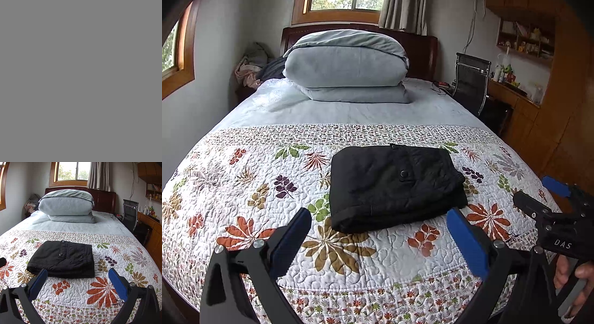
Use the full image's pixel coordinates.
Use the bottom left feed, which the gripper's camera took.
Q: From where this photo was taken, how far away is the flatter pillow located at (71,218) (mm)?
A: 989
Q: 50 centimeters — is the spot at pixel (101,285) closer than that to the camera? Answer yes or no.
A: Yes
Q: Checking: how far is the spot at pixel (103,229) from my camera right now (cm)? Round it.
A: 89
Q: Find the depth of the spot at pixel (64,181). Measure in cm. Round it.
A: 161
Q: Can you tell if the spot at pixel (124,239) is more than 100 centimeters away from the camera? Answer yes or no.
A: No
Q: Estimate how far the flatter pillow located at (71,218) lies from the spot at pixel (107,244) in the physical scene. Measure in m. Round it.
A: 0.61
